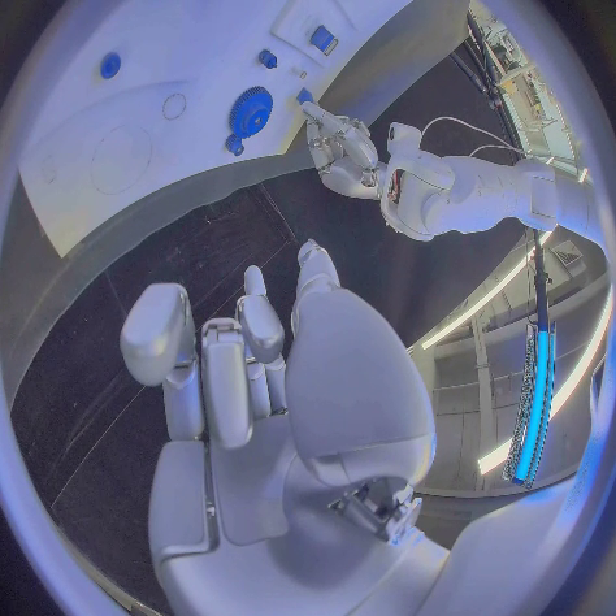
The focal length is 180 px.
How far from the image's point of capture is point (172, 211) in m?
0.193

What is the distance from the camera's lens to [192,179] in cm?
18.3

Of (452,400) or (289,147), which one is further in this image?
(452,400)

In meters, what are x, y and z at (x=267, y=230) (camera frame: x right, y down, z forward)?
(-0.201, -0.306, 0.819)

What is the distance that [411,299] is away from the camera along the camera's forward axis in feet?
2.998

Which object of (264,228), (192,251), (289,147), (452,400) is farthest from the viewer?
(452,400)

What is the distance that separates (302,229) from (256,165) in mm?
609

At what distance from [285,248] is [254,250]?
0.548 feet

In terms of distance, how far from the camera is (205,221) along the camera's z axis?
64.1 centimetres

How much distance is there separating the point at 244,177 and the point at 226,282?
0.484 meters

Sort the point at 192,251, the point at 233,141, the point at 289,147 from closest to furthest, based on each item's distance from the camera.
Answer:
1. the point at 233,141
2. the point at 289,147
3. the point at 192,251

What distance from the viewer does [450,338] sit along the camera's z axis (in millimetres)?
2328

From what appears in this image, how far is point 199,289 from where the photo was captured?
2.070 ft

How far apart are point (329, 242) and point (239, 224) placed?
17.56 inches

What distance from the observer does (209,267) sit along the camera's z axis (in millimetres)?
656

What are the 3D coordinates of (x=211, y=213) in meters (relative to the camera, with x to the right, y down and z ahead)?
(-0.420, -0.331, 0.653)

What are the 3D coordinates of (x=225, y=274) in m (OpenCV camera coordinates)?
(-0.352, -0.114, 0.694)

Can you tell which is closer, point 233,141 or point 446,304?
point 233,141

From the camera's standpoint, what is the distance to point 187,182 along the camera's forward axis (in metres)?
0.179

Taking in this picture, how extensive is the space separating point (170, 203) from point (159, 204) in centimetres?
2.0

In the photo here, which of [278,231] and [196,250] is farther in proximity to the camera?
[278,231]

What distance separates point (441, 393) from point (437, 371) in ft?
1.071

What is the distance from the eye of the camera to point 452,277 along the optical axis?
779 millimetres
